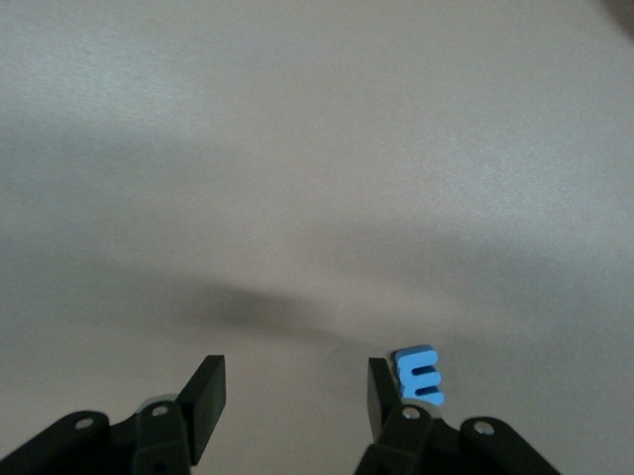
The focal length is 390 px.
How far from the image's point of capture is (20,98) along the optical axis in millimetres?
199

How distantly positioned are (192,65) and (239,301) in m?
0.13

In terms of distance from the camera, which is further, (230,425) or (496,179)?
(230,425)

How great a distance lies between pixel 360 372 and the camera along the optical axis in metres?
0.23

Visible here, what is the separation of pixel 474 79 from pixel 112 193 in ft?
0.68

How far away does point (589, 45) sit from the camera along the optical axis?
20.5 cm

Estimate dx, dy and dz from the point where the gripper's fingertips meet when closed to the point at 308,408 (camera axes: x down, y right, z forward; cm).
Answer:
(4.1, 0.3, 7.2)

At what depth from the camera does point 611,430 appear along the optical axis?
248 millimetres

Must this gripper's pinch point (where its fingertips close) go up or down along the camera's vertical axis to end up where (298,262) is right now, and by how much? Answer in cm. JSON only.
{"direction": "up", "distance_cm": 5.0}

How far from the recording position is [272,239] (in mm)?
217

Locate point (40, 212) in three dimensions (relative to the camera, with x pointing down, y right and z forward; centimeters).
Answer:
(-1.6, -15.4, 20.9)

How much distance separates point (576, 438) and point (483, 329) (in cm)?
10.3

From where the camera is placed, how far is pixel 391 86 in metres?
0.20

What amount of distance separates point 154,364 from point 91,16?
0.628ft

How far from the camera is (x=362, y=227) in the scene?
8.57 inches

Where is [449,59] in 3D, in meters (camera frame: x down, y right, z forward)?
(-0.097, 0.069, 0.203)

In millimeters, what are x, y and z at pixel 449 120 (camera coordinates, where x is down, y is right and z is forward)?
(-66, 71, 209)

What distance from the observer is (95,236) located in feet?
0.70

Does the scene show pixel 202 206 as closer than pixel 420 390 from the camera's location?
Yes

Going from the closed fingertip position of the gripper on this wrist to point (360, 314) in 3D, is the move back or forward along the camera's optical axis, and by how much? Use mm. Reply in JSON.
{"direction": "forward", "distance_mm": 63}

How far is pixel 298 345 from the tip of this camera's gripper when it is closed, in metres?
0.07

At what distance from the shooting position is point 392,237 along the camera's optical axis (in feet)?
0.72

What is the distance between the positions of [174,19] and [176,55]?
0.058 ft

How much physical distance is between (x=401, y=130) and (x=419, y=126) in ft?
0.03
